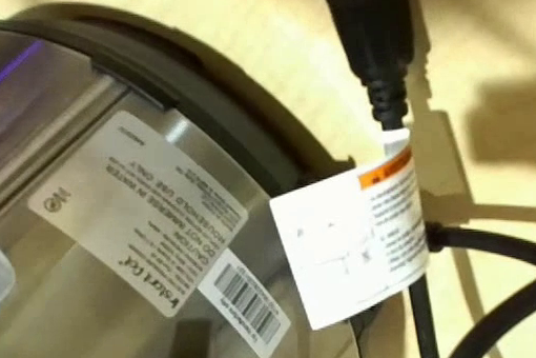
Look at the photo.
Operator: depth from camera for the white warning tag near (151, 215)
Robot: 0.264 m
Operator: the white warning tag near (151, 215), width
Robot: 0.060 m
